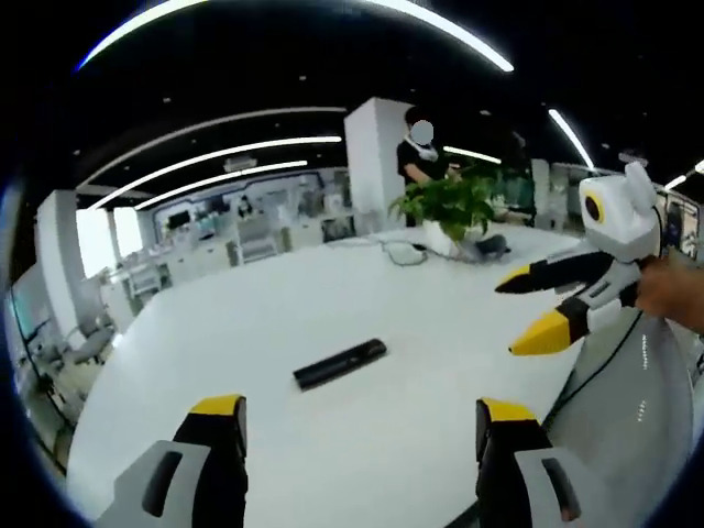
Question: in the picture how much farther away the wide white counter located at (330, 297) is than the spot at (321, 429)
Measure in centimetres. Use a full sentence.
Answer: The front-to-back separation from the spot at (321, 429) back to the wide white counter located at (330, 297) is 34.4 cm.

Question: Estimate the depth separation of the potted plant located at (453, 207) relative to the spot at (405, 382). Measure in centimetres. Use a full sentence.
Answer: Behind the spot at (405, 382), at a greater camera distance, sits the potted plant located at (453, 207), by 37.9 cm.

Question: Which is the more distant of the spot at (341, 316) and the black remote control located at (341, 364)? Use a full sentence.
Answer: Between the black remote control located at (341, 364) and the spot at (341, 316), the one that lies farther from the camera is the spot at (341, 316).

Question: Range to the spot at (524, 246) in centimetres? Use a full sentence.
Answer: The picture puts the spot at (524, 246) at a depth of 83.2 cm.

